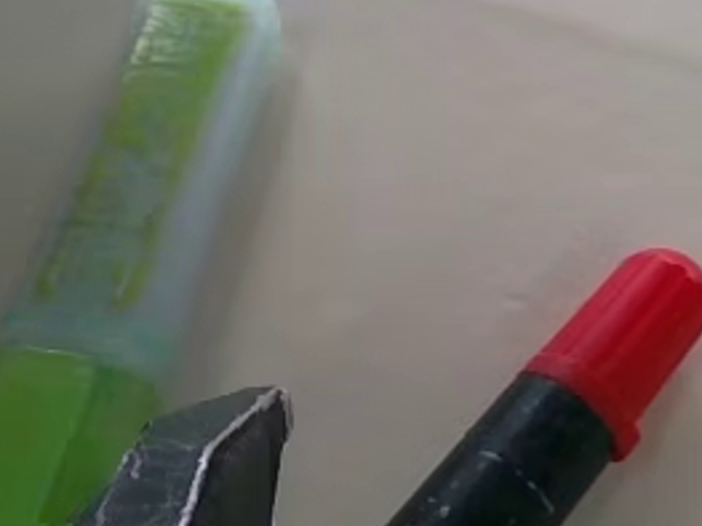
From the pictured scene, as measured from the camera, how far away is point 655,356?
144 mm

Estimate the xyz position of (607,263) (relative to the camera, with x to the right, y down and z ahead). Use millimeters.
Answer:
(39, 0, 157)

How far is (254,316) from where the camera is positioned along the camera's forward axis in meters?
0.15

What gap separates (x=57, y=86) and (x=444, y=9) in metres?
0.07

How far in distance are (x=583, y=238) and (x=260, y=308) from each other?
0.05 m

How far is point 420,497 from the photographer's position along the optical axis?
5.43 inches

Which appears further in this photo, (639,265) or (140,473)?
(639,265)

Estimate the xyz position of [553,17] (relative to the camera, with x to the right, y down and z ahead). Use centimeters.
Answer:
(3.5, -4.2, 18.1)

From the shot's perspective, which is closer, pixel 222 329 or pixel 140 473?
pixel 140 473

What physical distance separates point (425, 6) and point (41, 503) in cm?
10.2

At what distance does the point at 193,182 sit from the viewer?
0.16 metres

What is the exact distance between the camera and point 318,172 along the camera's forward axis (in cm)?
16.6

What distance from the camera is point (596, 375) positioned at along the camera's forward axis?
0.14m

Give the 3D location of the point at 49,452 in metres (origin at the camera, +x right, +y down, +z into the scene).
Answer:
(-0.039, 0.025, 0.140)

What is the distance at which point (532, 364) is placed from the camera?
5.77 inches

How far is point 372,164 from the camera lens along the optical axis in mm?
167

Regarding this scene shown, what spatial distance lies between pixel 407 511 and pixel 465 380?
0.071 ft

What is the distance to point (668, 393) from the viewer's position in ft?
0.48

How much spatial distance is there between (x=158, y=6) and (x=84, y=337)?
0.201 feet

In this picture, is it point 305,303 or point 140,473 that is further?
point 305,303
